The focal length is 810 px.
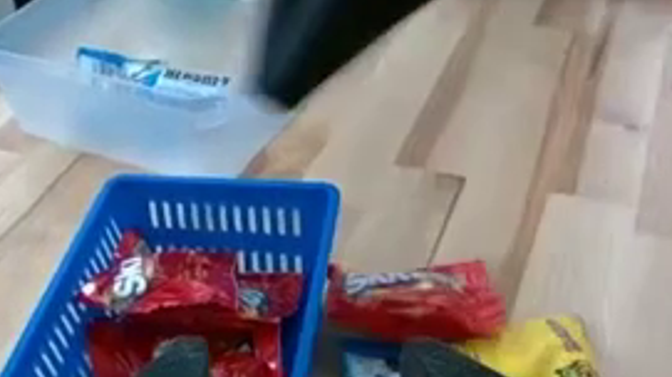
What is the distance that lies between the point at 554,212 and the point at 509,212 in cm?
2.2

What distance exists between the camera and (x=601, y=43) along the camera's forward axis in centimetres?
57.2

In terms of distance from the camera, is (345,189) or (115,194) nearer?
(115,194)

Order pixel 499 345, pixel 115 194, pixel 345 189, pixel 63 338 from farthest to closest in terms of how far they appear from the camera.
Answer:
1. pixel 345 189
2. pixel 115 194
3. pixel 499 345
4. pixel 63 338

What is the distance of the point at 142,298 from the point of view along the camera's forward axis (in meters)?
0.33

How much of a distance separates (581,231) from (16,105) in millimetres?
345

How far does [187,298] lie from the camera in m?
0.33

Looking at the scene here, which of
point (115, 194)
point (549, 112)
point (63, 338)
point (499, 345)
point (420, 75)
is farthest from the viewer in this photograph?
point (420, 75)

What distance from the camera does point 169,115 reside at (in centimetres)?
43.8

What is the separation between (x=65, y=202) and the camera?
0.46 meters

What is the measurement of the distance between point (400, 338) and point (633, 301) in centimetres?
11.3

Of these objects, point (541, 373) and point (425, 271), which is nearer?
point (541, 373)

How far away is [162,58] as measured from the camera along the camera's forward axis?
0.57 meters

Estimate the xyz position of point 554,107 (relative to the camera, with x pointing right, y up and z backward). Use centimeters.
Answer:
(13.0, 4.8, -51.2)

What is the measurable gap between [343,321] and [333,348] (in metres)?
0.01

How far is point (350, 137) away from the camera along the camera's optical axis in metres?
0.50

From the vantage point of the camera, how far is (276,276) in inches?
14.90

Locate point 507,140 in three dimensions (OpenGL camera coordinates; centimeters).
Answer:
(9.8, 2.8, -48.8)

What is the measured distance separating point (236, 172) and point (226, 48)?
0.378ft

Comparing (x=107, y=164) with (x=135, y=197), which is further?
(x=107, y=164)

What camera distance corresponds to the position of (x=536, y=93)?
526mm

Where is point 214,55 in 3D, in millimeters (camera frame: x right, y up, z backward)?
(-85, 91, -553)

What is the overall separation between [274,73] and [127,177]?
0.538 feet
